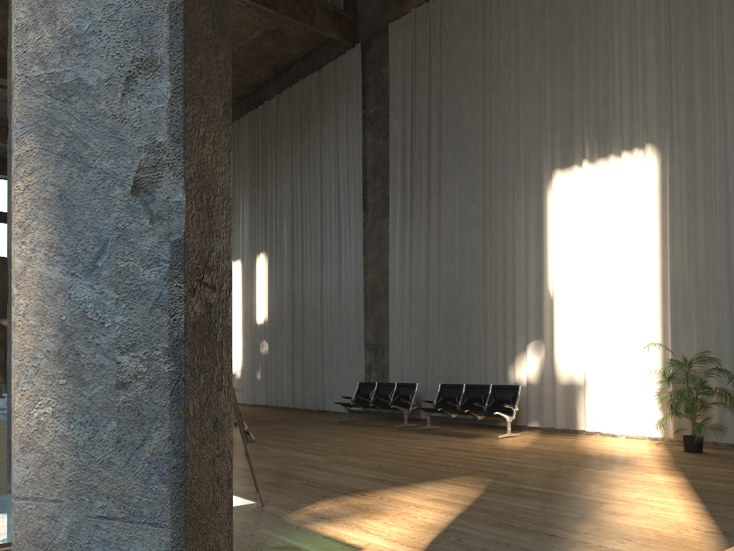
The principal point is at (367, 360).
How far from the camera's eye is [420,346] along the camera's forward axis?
13.1 m

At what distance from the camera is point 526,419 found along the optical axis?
11179 millimetres

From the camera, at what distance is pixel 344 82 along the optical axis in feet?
49.6

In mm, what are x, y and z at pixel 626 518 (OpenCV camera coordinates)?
(1920, 1163, 4655)

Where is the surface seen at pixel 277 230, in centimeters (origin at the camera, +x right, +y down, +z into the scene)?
(-247, -359, 1742)

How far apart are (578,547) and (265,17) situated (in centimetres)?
1471

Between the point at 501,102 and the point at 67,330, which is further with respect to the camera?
the point at 501,102

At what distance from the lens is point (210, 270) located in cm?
127

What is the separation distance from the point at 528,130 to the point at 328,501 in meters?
8.34

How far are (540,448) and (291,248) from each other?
10.1m

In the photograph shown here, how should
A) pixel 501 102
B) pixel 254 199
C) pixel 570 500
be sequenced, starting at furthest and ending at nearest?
pixel 254 199 > pixel 501 102 > pixel 570 500

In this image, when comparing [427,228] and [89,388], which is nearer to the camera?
[89,388]

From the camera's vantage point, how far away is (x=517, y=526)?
4443 millimetres

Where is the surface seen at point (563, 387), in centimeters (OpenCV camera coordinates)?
(328, 45, 1050)

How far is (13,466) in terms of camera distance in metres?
1.14

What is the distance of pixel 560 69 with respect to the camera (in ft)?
34.7

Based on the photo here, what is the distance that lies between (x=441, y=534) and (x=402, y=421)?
8.98m

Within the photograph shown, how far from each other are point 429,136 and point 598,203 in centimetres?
431

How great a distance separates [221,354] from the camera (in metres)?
1.33

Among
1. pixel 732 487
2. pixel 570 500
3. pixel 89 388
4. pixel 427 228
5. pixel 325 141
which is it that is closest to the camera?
pixel 89 388

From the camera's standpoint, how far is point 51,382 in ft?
3.70

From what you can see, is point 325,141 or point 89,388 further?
point 325,141

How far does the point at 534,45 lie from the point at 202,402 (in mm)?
11704
